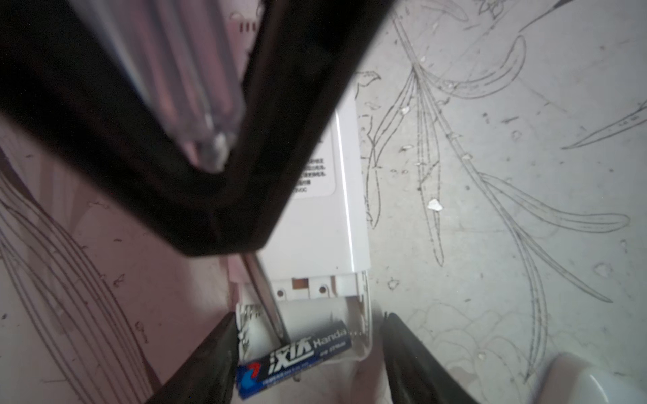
[request] How far does the camera sit from the remote at 315,227?
[reply] 8.2cm
[request] what depth is point 507,335 at
[reply] 9.6cm
[request] So how far away from us is point 526,128 in this picture?
[reply] 10.1cm
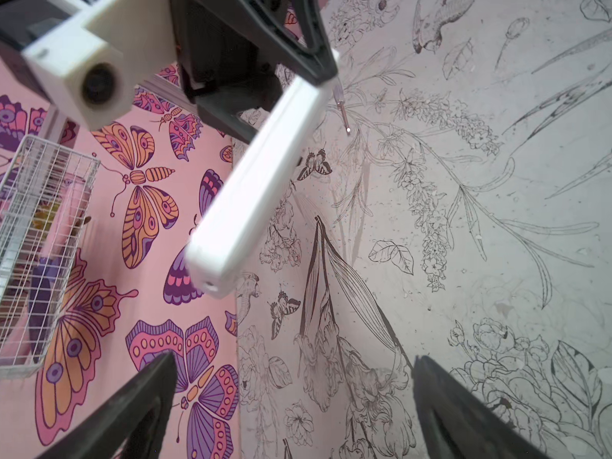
[request] How far does the camera sit from the remote control at 257,186?
[reply] 9.0cm
[request] what depth is point 499,152 at
[reply] 28.8cm
[request] So how far away from us is point 480,14 in this picture?
[reply] 33.1cm
